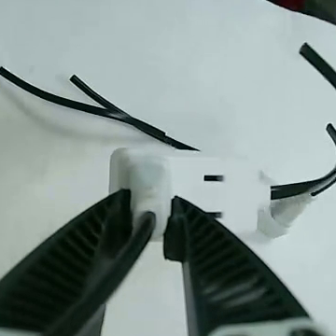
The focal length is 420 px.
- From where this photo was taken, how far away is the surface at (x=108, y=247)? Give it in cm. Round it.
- roughly 11cm
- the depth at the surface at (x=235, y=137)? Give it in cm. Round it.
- roughly 32cm
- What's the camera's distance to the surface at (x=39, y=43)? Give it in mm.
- roughly 301mm
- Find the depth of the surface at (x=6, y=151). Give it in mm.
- roughly 271mm
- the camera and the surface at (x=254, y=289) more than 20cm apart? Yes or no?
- no
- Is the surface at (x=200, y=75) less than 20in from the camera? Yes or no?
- yes
